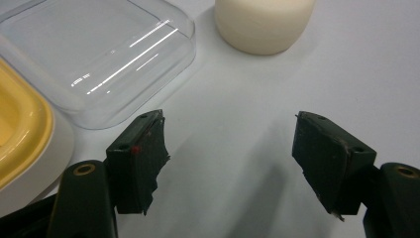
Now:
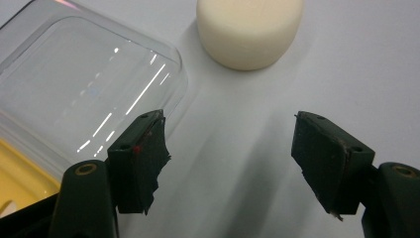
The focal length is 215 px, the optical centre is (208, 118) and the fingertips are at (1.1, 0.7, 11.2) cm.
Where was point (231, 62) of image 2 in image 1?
[240, 41]
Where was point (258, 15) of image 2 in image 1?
out of view
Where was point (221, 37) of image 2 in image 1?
[237, 7]
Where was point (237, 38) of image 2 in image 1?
[252, 11]
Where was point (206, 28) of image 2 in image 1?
[223, 0]
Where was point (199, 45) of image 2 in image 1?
[212, 26]
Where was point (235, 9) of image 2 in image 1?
out of view
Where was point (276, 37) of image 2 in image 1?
[289, 17]
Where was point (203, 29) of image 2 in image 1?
[219, 2]
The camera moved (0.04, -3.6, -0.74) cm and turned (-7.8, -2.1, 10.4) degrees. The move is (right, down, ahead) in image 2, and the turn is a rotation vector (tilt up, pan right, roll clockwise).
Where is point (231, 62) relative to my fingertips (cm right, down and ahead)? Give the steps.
Same point in image 1: (240, 41)
Lens distortion: small
Corrected for the turn = (240, 41) rotated by (7.8, 2.1, -10.4) degrees = (232, 0)
Disparity in y = 0 − 62 = -62 px
Pixels from centre = 0 − 118 = -118 px
Depth = (focal length × move down − pixels from centre × move ahead) ÷ disparity = (215 × (-3.6) − (-118) × (-0.74)) ÷ (-62) = (-774 − 87.32) ÷ (-62) = -861.32 ÷ (-62) = 13.9 cm
Right of the camera = (x − centre x) × depth ÷ focal length = (231 − 208) × 13.9 ÷ 215 = 1.5 cm
Down from the camera = (y − centre y) × depth ÷ focal length = (62 − 118) × 13.9 ÷ 215 = -3.6 cm
Offset = (right, down, depth) − fingertips = (1.5, -3.6, 13.9) − (1.1, 0.7, 11.2) = (0.4, -4.3, 2.7) cm
Between the fingers? no
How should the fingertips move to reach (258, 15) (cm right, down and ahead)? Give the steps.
Same point in image 1: out of view, so can't triangulate
Depth by eye ≈ 11.8 cm
Right of the camera = (x − centre x) × depth ÷ focal length = (258 − 208) × 11.8 ÷ 215 = 2.7 cm
Down from the camera = (y − centre y) × depth ÷ focal length = (15 − 118) × 11.8 ÷ 215 = -5.7 cm
Offset = (right, down, depth) − fingertips = (2.7, -5.7, 11.8) − (1.1, 0.7, 11.2) = (1.6, -6.4, 0.6) cm
Between the fingers? no
